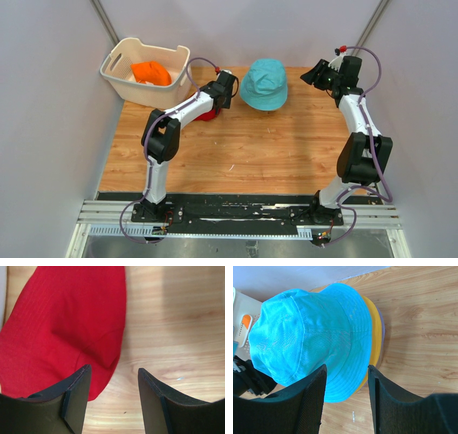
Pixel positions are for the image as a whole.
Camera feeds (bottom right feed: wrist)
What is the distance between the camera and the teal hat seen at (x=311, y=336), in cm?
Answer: 20.6 cm.
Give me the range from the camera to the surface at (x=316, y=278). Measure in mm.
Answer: Looks like 516 mm.
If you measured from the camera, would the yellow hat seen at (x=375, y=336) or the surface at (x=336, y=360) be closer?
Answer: The surface at (x=336, y=360) is nearer the lens.
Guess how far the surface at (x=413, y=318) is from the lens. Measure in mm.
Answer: The depth is 340 mm.
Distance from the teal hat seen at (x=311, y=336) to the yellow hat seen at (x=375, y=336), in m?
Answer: The distance is about 0.128 m.
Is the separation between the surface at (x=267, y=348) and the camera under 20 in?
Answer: Yep.
